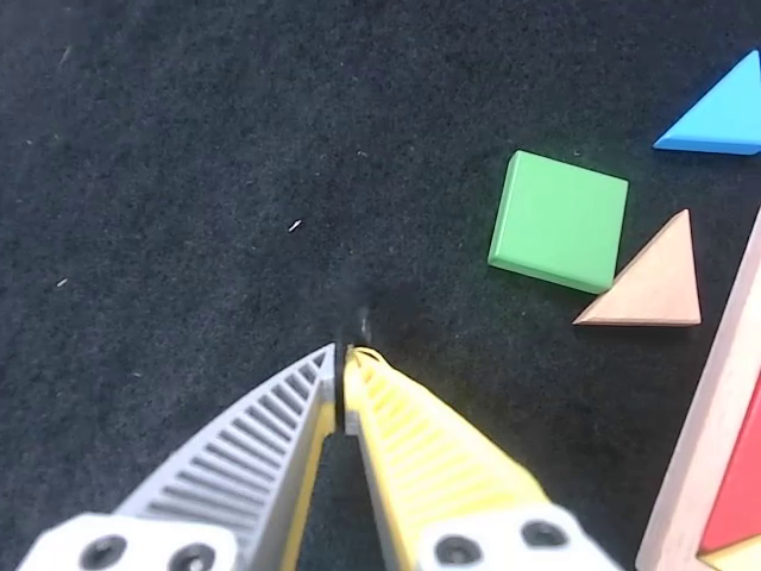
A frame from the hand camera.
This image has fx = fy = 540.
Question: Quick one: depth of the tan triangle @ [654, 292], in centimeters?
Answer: It's roughly 15.4 cm from the lens.

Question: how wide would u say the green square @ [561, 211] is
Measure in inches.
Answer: It measures about 1.4 in.

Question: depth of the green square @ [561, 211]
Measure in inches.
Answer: The green square @ [561, 211] sits about 6.1 in away.

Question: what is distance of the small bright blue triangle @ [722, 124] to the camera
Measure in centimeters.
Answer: The depth is 16.6 cm.

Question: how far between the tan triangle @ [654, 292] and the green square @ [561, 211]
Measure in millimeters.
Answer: Best guess: 34 mm.

